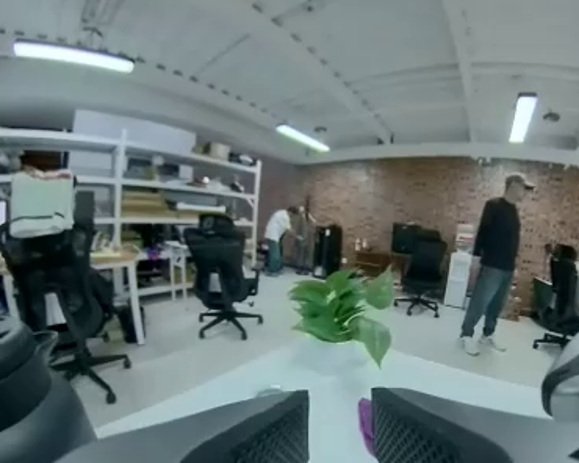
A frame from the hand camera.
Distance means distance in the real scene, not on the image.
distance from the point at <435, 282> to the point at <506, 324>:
1.19m.
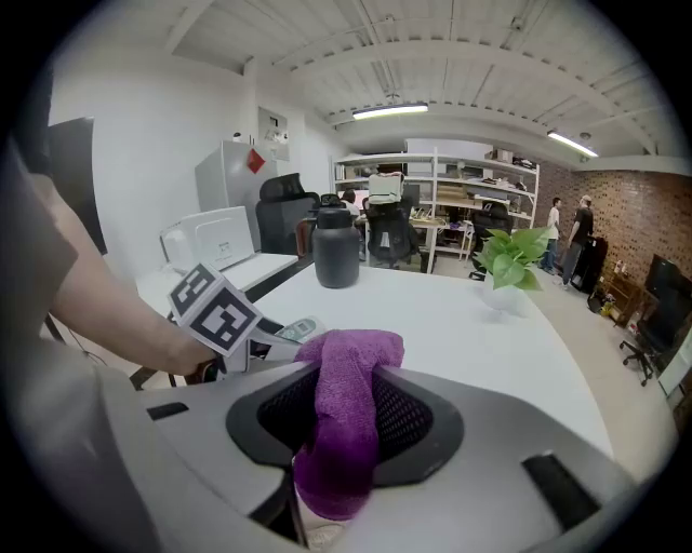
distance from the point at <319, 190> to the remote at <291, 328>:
2.91m.
